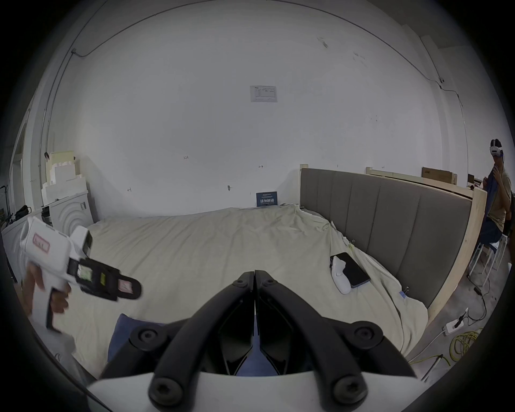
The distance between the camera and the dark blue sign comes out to 127.3 cm.
